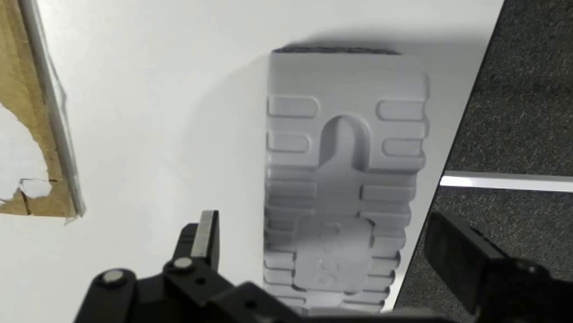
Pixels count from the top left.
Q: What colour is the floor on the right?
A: The floor is dark grey.
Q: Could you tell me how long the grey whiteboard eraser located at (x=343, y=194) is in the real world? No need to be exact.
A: Approx. 107 millimetres
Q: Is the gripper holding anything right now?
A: It doesn't look to be gripping anything; the jaws are open around the lower part of the ridged block.
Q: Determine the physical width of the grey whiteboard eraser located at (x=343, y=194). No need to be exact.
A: Approx. 52 millimetres
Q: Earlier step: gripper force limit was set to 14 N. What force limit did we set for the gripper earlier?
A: 14 N
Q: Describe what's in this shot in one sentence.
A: A moulded plastic block with ridged sides and a dark underside lies on a white surface, with black gripper parts at the bottom and a piece of cardboard at the left edge.
